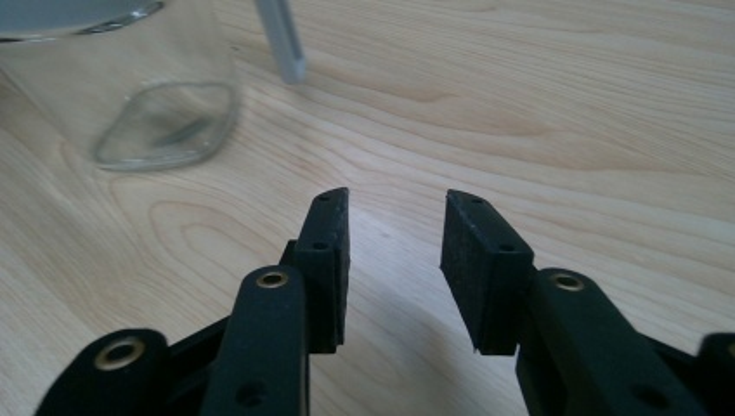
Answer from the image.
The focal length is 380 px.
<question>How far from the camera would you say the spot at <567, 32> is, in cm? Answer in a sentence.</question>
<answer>The range from the camera to the spot at <567, 32> is 22.2 cm.</answer>
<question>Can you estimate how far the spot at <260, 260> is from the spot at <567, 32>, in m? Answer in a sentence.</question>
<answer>The distance of the spot at <567, 32> from the spot at <260, 260> is about 0.220 m.</answer>
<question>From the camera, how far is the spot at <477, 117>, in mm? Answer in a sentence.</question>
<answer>The spot at <477, 117> lies at roughly 182 mm from the camera.</answer>
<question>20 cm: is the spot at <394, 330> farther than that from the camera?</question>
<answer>no</answer>
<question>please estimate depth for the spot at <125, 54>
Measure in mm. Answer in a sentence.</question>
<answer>In this image, the depth of the spot at <125, 54> is roughly 151 mm.</answer>
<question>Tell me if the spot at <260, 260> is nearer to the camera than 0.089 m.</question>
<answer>no</answer>
